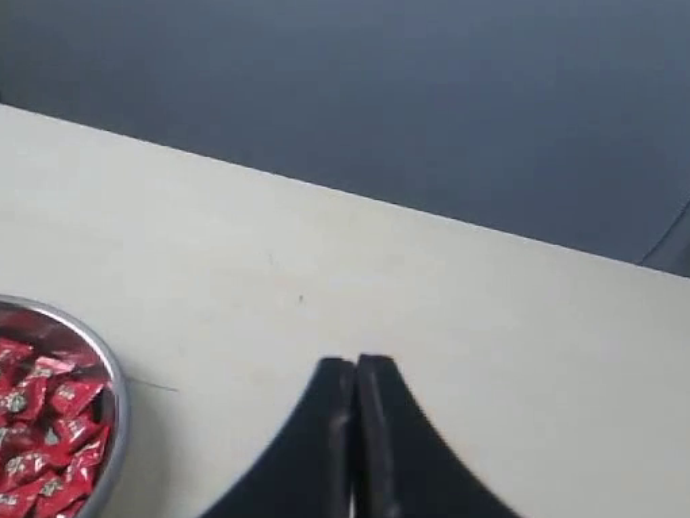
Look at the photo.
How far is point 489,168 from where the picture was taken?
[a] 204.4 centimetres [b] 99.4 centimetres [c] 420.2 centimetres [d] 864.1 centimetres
[b]
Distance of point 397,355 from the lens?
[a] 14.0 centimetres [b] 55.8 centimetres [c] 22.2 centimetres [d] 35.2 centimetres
[b]
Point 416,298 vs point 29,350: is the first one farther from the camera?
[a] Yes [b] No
[a]
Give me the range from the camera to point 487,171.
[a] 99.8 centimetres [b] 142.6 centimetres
[a]
